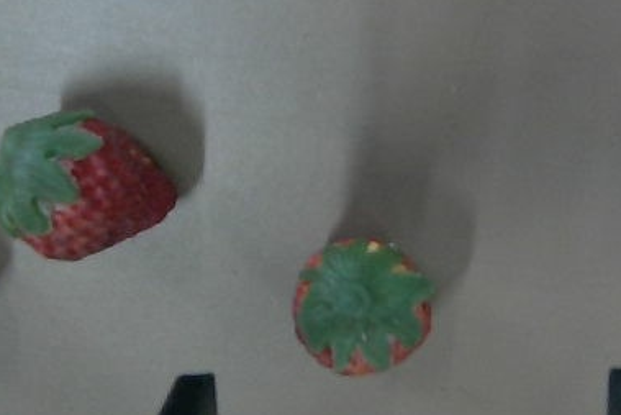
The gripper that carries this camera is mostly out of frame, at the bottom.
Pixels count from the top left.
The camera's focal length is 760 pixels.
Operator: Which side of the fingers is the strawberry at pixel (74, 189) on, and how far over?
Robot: Left: 67mm
